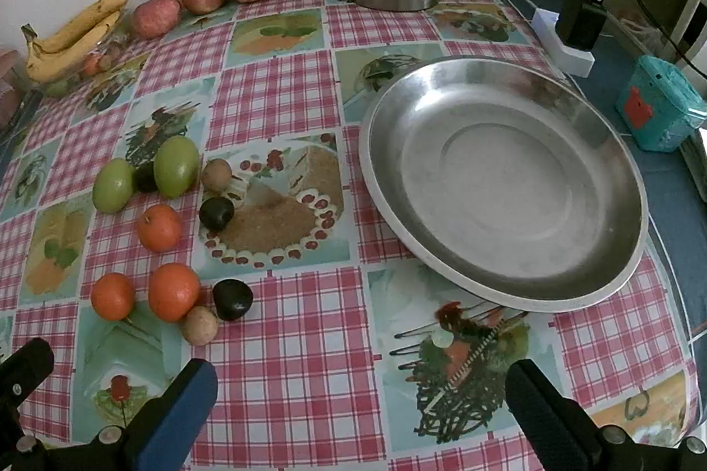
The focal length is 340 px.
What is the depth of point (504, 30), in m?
0.33
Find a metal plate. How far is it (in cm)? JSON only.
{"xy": [495, 173], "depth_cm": 25.3}
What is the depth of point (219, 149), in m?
0.27
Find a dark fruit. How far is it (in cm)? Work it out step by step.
Location: (231, 294)
Opposite edges: (227, 279), (239, 318)
Size in pixels = sqrt((239 - 227)^2 + (318 - 279)^2) = 41 px
Real size ≈ 2.6 cm
Depth = focal length * real size / size in pixels = 340 * 2.6 / 41 = 21.6 cm
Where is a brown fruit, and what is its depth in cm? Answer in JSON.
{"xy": [200, 324], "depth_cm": 19.8}
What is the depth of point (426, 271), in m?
0.23
